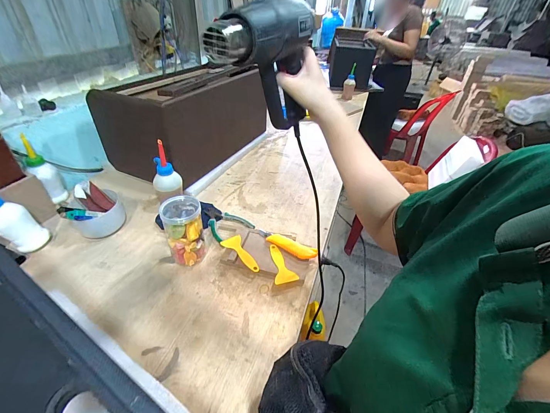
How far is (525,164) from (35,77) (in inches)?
47.43

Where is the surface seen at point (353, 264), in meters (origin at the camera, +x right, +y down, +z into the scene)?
(0.536, 0.397, 1.836)

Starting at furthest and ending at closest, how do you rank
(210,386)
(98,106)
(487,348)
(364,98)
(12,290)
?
(364,98) → (98,106) → (210,386) → (12,290) → (487,348)

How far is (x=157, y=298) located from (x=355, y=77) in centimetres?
201.2

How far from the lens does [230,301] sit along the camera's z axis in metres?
0.58

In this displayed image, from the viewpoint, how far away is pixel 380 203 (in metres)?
0.42

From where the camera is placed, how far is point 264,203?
0.88 m

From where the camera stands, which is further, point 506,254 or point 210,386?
point 210,386

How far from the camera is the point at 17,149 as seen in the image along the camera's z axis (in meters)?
0.71

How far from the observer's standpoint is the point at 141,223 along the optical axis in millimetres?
760

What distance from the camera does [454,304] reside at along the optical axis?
178mm

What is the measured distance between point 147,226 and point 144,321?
288 millimetres

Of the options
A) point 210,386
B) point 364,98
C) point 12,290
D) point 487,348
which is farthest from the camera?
point 364,98

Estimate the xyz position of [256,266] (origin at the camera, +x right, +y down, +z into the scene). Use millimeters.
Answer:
(-44, 144, 644)

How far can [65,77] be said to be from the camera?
3.047ft

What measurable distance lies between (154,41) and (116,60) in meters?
0.18

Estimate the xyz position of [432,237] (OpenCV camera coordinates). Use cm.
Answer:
(15.5, 3.1, 26.5)

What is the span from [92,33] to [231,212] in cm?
84.4

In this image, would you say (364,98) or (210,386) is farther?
(364,98)

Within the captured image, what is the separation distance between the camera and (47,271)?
619 millimetres

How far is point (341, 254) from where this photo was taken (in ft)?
6.11

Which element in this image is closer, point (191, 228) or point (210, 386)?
point (210, 386)

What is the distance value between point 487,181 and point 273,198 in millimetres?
698
